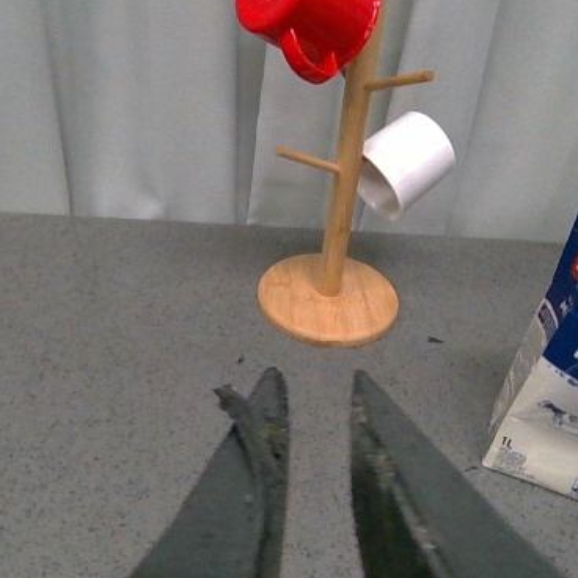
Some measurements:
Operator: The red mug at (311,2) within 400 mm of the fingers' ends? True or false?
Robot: true
